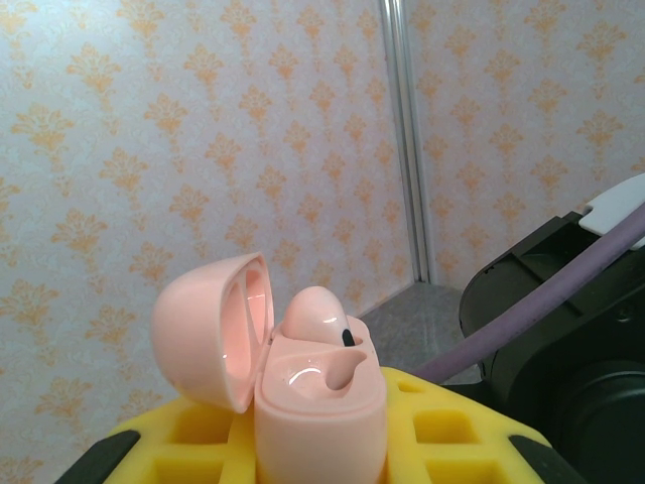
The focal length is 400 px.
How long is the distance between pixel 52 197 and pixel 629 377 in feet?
1.740

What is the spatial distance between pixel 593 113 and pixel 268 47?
51.0 centimetres

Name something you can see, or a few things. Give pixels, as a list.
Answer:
- case (320, 403)

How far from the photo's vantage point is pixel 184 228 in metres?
0.559

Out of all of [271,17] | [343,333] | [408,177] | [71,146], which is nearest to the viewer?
[343,333]

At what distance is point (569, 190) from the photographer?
65.2 centimetres

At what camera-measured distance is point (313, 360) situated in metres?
0.072

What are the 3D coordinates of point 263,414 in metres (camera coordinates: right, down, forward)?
(-0.008, 0.025, 0.058)

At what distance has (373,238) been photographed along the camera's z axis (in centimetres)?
82.0

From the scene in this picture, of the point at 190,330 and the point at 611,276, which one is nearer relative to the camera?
the point at 190,330

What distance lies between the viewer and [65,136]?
45.7cm

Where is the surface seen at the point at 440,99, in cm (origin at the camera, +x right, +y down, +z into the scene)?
(24.0, -28.0, 76.9)

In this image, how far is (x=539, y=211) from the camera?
69.8 centimetres

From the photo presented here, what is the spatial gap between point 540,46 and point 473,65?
11.3 cm

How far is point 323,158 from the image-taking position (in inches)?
28.12

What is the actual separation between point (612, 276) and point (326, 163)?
2.053 feet

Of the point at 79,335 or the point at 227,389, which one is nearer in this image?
the point at 227,389

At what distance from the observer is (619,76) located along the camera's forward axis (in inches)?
22.10
